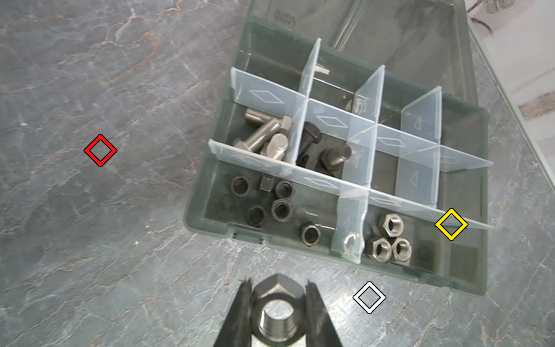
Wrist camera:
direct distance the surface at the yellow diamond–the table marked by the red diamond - 0.379 m.
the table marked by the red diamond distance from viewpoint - 0.205 m.
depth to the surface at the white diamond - 0.234 m.
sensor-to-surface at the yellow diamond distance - 0.239 m.
